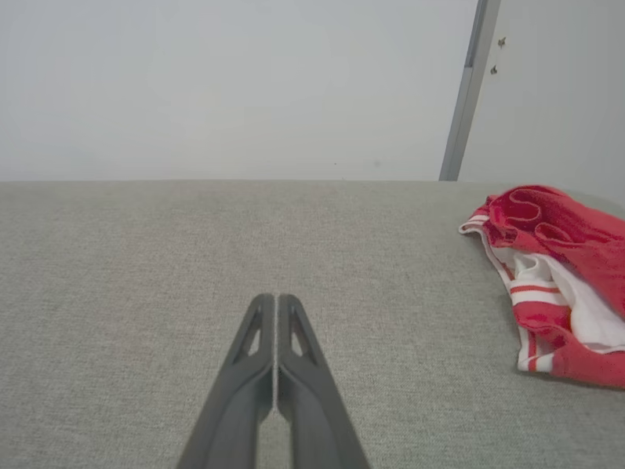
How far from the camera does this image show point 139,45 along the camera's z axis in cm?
51.0

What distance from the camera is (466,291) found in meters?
0.268

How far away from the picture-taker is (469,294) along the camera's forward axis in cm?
26.5

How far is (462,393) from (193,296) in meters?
0.163

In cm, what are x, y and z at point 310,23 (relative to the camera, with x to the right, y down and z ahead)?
(-0.3, -28.2, 51.8)

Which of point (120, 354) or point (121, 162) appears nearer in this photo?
point (120, 354)

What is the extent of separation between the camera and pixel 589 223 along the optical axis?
0.247 m

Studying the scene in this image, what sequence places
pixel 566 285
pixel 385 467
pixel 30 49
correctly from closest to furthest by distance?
pixel 385 467
pixel 566 285
pixel 30 49

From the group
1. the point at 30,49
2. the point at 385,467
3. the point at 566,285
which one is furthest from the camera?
the point at 30,49

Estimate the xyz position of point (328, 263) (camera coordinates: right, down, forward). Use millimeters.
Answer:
(11, 21, 282)

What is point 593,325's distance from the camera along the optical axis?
0.220 metres

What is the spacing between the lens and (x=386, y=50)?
0.545 metres

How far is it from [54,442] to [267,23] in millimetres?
518

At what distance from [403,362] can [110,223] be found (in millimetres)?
260

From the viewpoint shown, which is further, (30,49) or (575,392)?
(30,49)

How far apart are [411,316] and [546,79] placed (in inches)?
22.60

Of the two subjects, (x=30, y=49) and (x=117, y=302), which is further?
(x=30, y=49)

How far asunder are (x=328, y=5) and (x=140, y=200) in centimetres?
35.7

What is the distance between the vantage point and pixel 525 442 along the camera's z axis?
0.599 ft

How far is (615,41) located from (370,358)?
682mm

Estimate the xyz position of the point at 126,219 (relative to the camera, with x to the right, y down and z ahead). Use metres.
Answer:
(-0.166, -0.013, 0.328)

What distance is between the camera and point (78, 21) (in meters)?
0.486

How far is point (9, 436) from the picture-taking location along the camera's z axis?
6.60 inches
